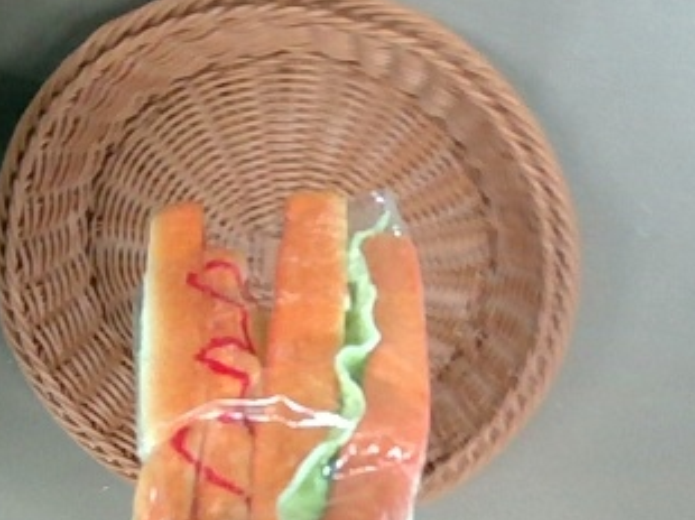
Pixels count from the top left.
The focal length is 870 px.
Distance of the sandwich at <270, 489> from the lens? I need it in millimetres. Format: JSON
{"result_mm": 116}

How far is the sandwich at <270, 489> located from the basket at <494, 196>? I need it in millimetres. Format: JSON
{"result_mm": 351}

Tell me whether the spot at <299, 10> is closer to the camera than the basket at <494, 196>. Format: JSON
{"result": true}

